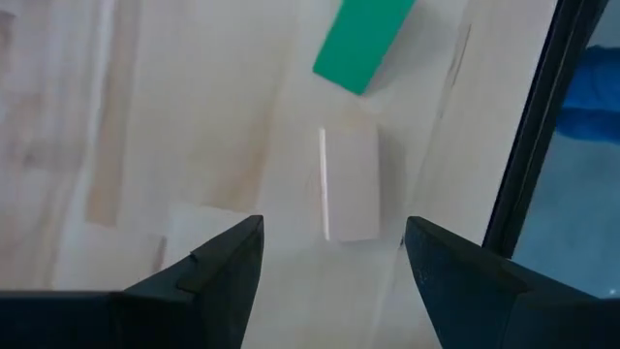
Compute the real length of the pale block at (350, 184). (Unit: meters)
Approximately 0.070 m.

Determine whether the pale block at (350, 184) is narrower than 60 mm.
Yep.

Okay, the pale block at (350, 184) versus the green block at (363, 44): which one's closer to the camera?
The nearer one is the green block.

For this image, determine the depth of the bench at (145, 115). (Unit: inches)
Depth: 6.8 in.

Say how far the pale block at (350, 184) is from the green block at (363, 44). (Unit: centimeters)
~7.9 cm

